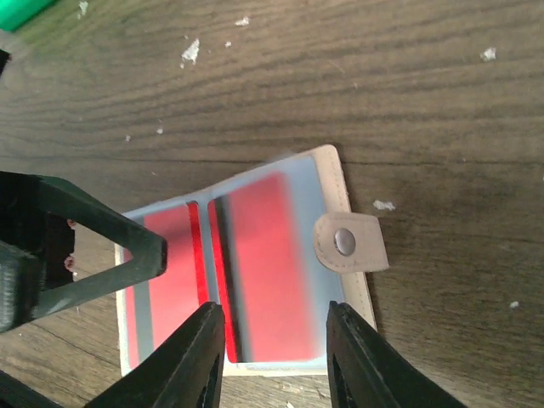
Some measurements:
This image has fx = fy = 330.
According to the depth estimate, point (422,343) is 14 cm from the camera.
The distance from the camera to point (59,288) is 14 cm.
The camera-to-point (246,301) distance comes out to 16 cm.
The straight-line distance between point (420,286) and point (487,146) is 6 cm.
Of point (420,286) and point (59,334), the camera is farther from point (59,334).
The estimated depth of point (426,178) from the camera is 15 cm.
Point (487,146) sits 14 cm from the camera.
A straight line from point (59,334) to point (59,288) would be 14 cm long.
